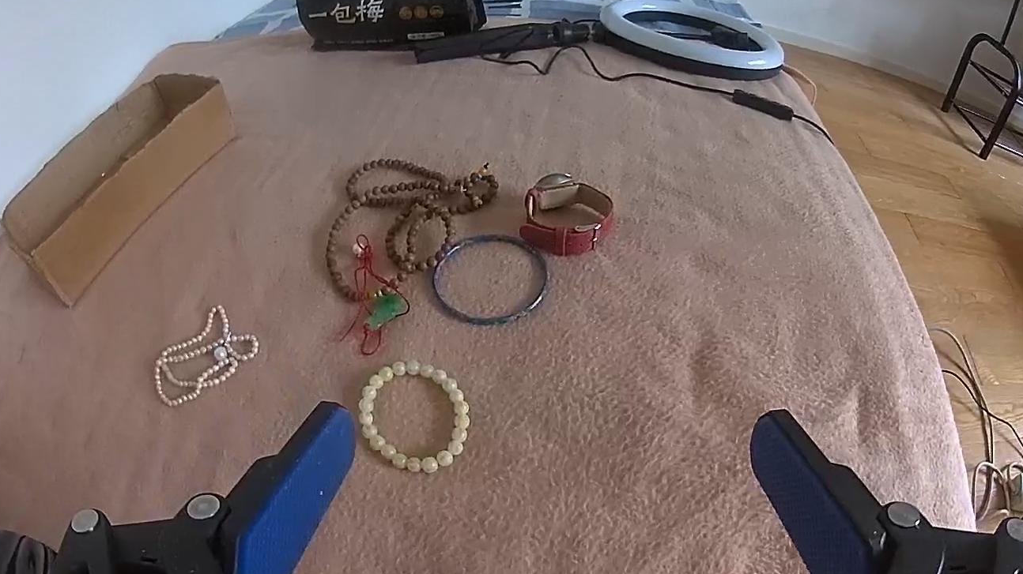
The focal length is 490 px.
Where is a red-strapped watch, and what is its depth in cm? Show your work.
Location: (555, 189)
Endpoints: (526, 197), (604, 237)
Size in pixels = sqrt((604 - 526)^2 + (237 - 197)^2) = 88 px
Physical size ≈ 6.0 cm
Depth = focal length * physical size / size in pixels = 490 * 6.0 / 88 = 33.4 cm
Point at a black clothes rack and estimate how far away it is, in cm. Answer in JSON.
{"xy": [950, 103], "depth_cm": 132.2}
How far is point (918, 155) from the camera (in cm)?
109.1
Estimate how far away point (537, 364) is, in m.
0.26
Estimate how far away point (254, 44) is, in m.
0.59
